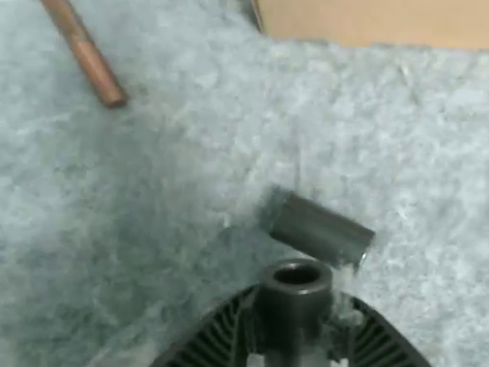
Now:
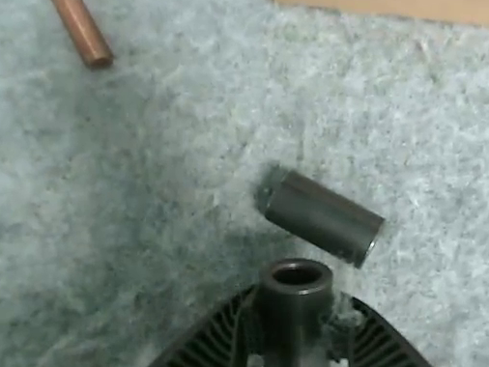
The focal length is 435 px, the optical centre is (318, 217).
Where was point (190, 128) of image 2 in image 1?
[200, 157]
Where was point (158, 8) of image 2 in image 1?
[165, 49]
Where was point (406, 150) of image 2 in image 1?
[393, 167]
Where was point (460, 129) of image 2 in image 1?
[441, 146]
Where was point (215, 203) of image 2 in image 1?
[225, 225]
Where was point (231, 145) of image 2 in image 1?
[236, 171]
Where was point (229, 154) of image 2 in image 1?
[235, 179]
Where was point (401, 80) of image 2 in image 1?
[386, 103]
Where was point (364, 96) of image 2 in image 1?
[353, 119]
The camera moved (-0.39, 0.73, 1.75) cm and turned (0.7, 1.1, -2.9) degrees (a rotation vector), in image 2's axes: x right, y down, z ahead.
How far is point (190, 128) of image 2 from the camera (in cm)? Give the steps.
Same point in image 1: (200, 157)
Lens distortion: small
With the camera's turn undone = (200, 157) rotated by (-0.7, -1.1, 2.9) degrees = (194, 156)
Parallax in y = 156 - 128 = 28 px
Pixels from centre = 156 - 217 = -61 px
Depth = (focal length * move down - pixels from centre * move ahead) / parallax = (435 * 0.73 - (-61) * 1.75) / 28 = (317.55 - (-106.75)) / 28 = 424.3 / 28 = 15.2 cm
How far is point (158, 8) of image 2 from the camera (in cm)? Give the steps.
Same point in image 1: (165, 49)
Lens distortion: small
With the camera's turn undone = (165, 49) rotated by (-0.7, -1.1, 2.9) degrees = (165, 46)
Parallax in y = 46 - 8 = 38 px
Pixels from centre = 46 - 217 = -171 px
Depth = (focal length * move down - pixels from centre * move ahead) / parallax = (435 * 0.73 - (-171) * 1.75) / 38 = (317.55 - (-299.25)) / 38 = 616.8 / 38 = 16.2 cm
